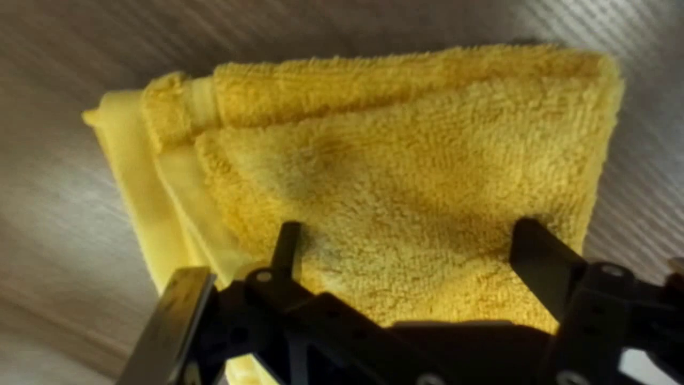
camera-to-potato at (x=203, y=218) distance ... no potato visible
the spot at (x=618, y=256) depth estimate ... 17.4 cm
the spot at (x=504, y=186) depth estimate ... 14.8 cm
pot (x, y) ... not visible
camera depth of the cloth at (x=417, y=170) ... 14.6 cm
